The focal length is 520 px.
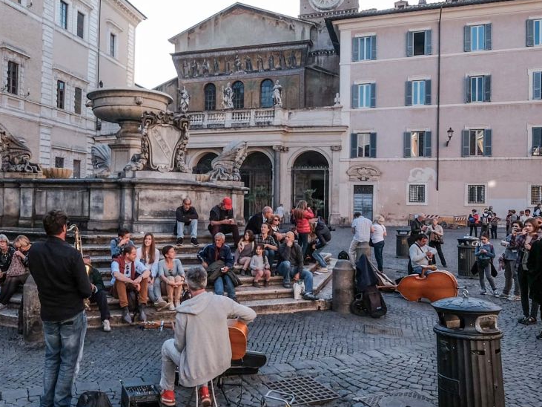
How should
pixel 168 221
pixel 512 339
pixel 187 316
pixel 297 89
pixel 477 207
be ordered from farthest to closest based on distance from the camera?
pixel 297 89
pixel 477 207
pixel 168 221
pixel 512 339
pixel 187 316

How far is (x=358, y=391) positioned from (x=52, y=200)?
808 centimetres

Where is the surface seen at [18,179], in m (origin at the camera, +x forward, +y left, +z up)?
(11.17, 5.75, 0.54)

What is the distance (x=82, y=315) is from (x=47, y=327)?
0.31 m

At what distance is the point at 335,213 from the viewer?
33202 mm

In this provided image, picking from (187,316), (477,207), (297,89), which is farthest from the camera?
(297,89)

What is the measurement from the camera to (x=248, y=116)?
34.0m

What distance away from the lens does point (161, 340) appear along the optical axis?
688 centimetres

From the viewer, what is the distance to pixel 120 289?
7600 millimetres

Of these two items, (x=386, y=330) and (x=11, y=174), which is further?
(x=11, y=174)

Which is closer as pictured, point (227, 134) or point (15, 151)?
point (15, 151)

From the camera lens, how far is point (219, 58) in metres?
39.5

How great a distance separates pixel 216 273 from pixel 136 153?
15.8 ft

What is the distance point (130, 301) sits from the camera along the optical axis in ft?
25.1

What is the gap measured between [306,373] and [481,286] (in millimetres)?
6959

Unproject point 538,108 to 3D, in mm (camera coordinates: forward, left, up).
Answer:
(31410, -15291, 5569)

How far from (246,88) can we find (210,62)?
3.76m

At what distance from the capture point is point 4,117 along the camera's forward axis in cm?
2770

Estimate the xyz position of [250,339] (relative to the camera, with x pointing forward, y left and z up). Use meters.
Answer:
(7.13, 0.31, -1.83)

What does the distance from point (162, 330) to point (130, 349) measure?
96cm

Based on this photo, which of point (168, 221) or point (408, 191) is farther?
point (408, 191)

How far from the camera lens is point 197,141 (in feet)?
111

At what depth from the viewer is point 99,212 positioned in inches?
416
